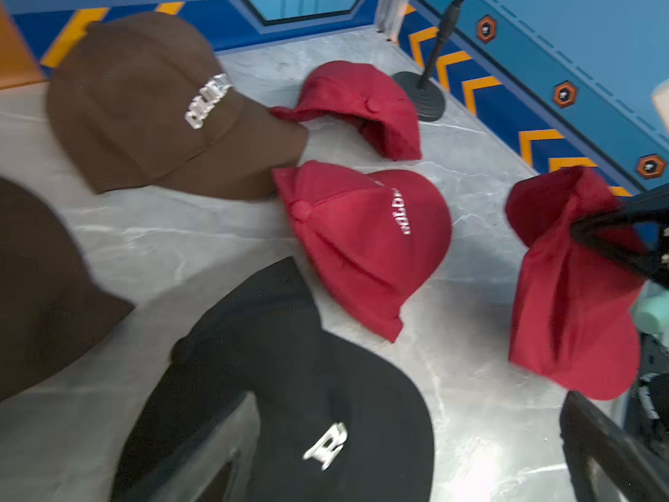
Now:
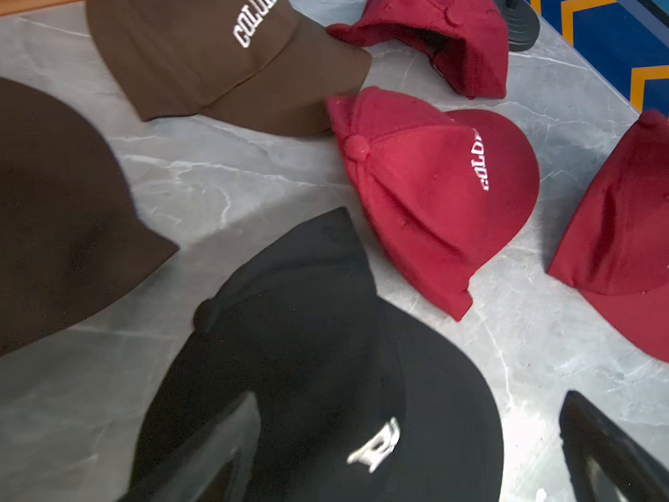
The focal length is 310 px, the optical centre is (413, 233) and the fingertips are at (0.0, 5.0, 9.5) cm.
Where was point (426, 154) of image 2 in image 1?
[357, 211]
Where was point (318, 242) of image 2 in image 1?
[272, 285]
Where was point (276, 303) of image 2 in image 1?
[243, 334]
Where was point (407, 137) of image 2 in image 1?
[340, 199]
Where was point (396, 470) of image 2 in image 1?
[347, 468]
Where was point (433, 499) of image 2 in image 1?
[378, 491]
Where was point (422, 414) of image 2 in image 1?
[366, 418]
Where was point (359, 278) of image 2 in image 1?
[309, 311]
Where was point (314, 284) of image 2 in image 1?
[272, 318]
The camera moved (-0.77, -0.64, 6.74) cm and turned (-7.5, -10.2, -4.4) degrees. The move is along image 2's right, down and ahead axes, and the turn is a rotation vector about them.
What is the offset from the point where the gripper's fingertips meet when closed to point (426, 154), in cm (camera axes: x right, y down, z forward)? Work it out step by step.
Same point in image 1: (357, 211)
Lens distortion: small, but non-square pixels can throw off triangulation
Depth by eye ≈ 21.1 cm
Right of the camera ≈ 0.9 cm
Down from the camera ≈ -5.0 cm
Offset = (right, down, depth) - fingertips = (0.9, -5.0, 21.1) - (0.0, 5.0, 9.5) = (0.9, -10.0, 11.6) cm
Between the fingers? no
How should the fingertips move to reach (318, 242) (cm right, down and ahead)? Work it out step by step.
Same point in image 1: (272, 285)
Lens distortion: small
Corrected for the turn = (272, 285) rotated by (7.5, 10.2, 4.4) degrees = (334, 234)
Parallax in x = 334 - 318 = 16 px
Pixels from centre = 334 - 413 = -79 px
Depth = (focal length · move right - pixels from centre · move ahead) / parallax = (310 · (-0.77) - (-79) · 6.74) / 16 = (-238.7 - (-532.46)) / 16 = 293.76 / 16 = 18.4 cm
Right of the camera = (x - centre x) · depth / focal length = (318 - 413) · 18.4 / 310 = -5.6 cm
Down from the camera = (y - centre y) · depth / focal length = (242 - 233) · 18.4 / 310 = 0.5 cm
Offset = (right, down, depth) - fingertips = (-5.6, 0.5, 18.4) - (0.0, 5.0, 9.5) = (-5.6, -4.5, 8.9) cm
Between the fingers? no
